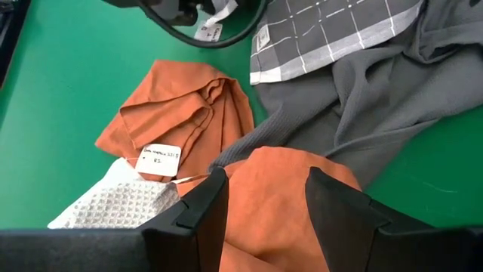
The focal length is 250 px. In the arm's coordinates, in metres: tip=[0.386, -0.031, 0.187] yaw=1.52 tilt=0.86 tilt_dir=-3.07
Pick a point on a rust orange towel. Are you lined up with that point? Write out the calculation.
Rust orange towel: at (279, 204)
Going straight down, the gripper lands at: (273, 218)
Gap right in the picture ≈ 0.004 m
Gap up in the picture ≈ 0.010 m
Picture right, in the arm's axes = (cos(yaw), sin(yaw)) = (cos(1.52), sin(1.52)) = (0.051, 0.999)
Picture up, in the arm's axes = (-sin(yaw), cos(yaw)) = (-0.999, 0.051)
Move = gap right × picture right + gap up × picture up = 0.004 × (0.051, 0.999) + 0.010 × (-0.999, 0.051) = (-0.010, 0.005) m
Goal = tip + move = (0.386, -0.031) + (-0.010, 0.005) = (0.376, -0.026) m
Length of the move = √((-0.010)² + 0.005²) = 0.011 m
Lined up (within 0.02 m)? 0.011 < 0.02, so yes
